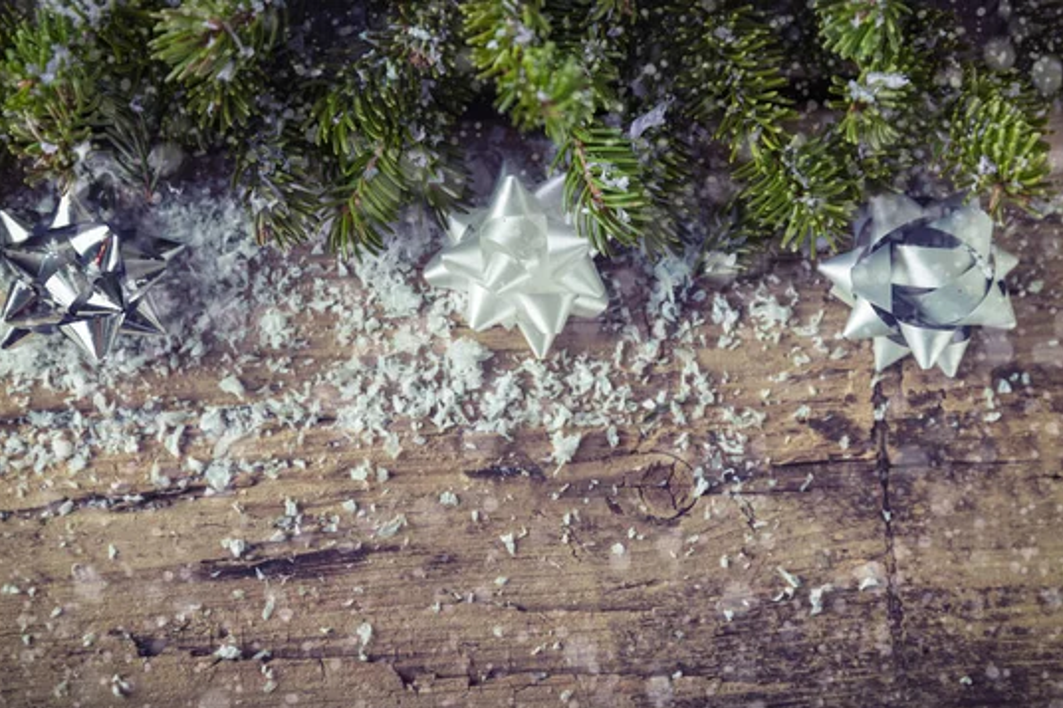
The silver gift bow at <923, 280> has a width of 50 mm.
